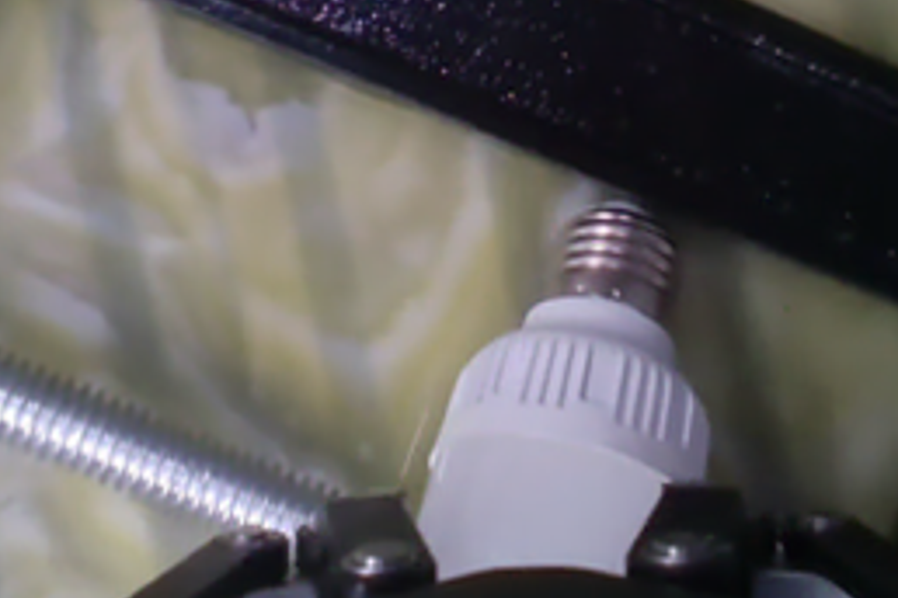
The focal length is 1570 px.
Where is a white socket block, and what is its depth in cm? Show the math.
Location: (576, 425)
Edge pixels: (440, 440), (708, 429)
Span in the image = sqrt((708 - 440)^2 + (440 - 429)^2) = 268 px
True span ≈ 4.7 cm
Depth = focal length * true span / span in the image = 1570 * 4.7 / 268 = 27.5 cm
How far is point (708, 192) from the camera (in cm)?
31.3
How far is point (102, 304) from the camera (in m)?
0.314
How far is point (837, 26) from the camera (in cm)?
33.0
